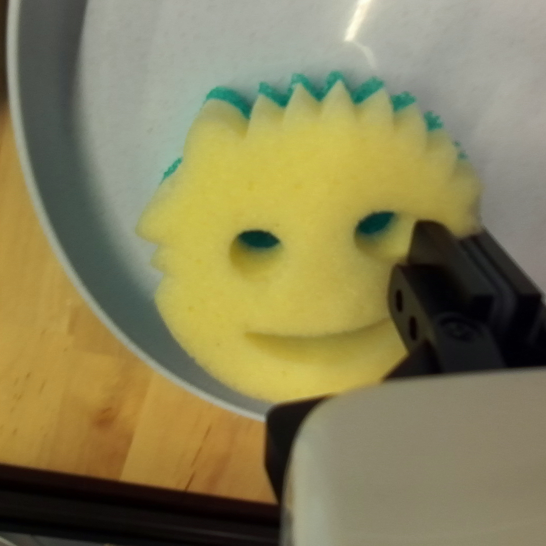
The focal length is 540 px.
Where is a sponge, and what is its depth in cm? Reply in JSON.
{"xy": [316, 167], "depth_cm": 14.2}
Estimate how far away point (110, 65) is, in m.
0.16
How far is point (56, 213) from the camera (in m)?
0.17
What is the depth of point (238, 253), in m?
0.16
